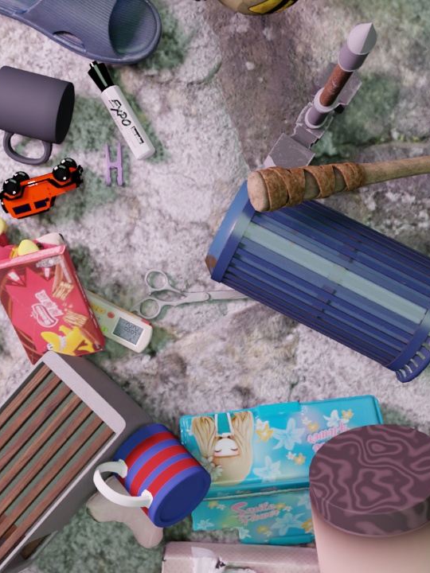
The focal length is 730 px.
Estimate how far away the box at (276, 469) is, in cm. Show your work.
Edges: (178, 421), (384, 421)
Physical span ≈ 22.9 cm
Apparent span = 384 - 178 = 206 px
Distance from the camera = focal length · physical span / apparent span = 730 · 22.9 / 206 = 81.2 cm
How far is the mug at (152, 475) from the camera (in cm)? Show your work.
Edges: (122, 443), (190, 513)
Physical span ≈ 10.0 cm
Apparent span = √((190 - 122)² + (513 - 443)²) = 98 px
Distance from the camera = focal length · physical span / apparent span = 730 · 10.0 / 98 = 74.5 cm
